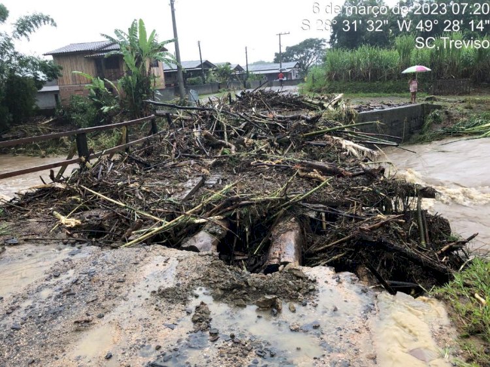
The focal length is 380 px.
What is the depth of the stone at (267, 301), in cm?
250.8
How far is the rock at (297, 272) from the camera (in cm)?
284.2
